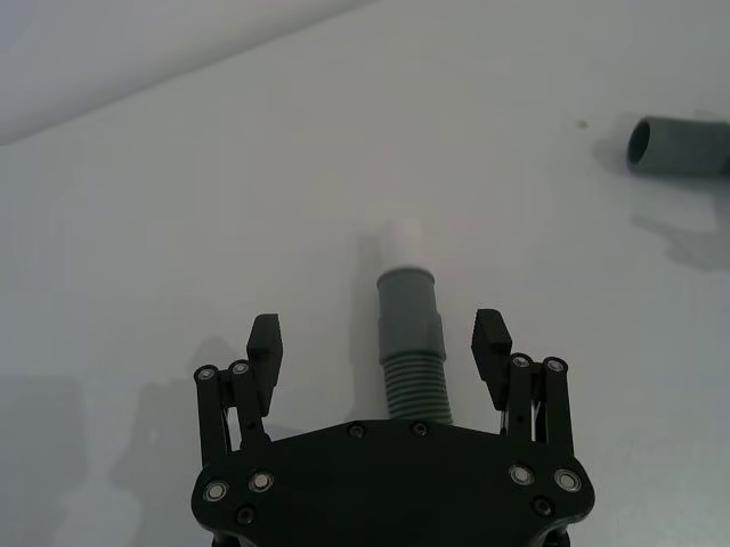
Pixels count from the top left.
The surface at [396, 187] is at a depth of 0.264 meters.
The vector from the surface at [343, 482] to the surface at [267, 506] has a length of 0.017 meters.
Given the surface at [456, 396] and the surface at [343, 482], the farther one from the lens is the surface at [456, 396].
The distance from the camera to the surface at [507, 275] is 0.238 meters.
